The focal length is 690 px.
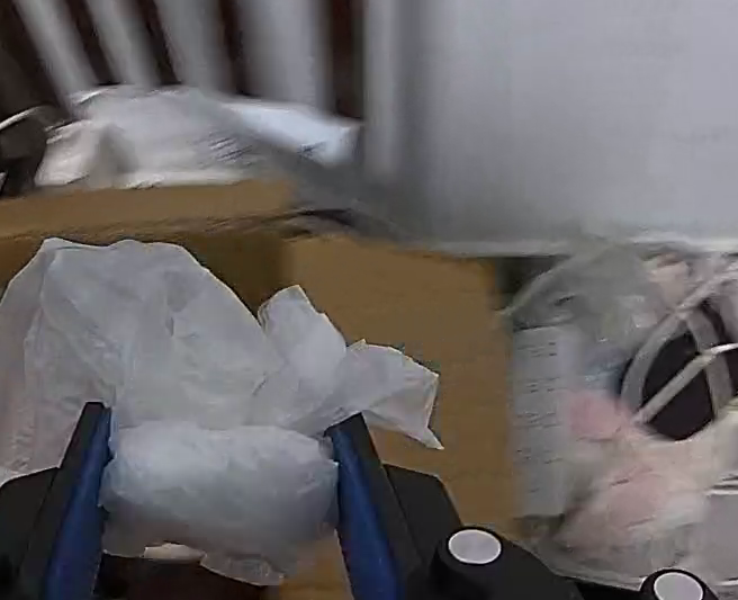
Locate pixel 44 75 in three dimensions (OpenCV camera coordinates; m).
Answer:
(-0.220, -0.154, 0.422)

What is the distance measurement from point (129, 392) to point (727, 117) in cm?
73.5

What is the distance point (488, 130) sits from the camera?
69.8cm

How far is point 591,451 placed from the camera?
2.535 feet

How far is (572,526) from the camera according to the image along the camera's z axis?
2.437 ft

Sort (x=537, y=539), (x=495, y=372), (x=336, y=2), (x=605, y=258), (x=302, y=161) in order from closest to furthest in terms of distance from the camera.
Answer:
1. (x=495, y=372)
2. (x=336, y=2)
3. (x=302, y=161)
4. (x=537, y=539)
5. (x=605, y=258)

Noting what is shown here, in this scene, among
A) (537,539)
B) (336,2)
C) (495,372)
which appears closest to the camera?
(495,372)

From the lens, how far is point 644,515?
0.741 meters

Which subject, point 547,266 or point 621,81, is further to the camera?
point 547,266

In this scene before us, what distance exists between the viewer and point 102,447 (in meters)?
0.103

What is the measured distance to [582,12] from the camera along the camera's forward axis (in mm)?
566

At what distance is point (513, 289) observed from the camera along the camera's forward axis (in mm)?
869

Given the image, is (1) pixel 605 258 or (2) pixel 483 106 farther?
(1) pixel 605 258

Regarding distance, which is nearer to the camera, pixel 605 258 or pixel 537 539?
pixel 537 539

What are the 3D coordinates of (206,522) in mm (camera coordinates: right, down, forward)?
(-24, 35, 101)

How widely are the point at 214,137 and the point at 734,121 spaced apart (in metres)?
0.559

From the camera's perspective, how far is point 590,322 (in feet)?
2.754

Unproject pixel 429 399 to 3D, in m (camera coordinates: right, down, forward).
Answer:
(0.011, 0.017, 0.121)

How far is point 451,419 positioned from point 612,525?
0.609 m

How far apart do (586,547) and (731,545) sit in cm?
21.2

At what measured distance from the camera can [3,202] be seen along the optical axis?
0.296 m

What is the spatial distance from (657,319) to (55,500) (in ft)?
2.708
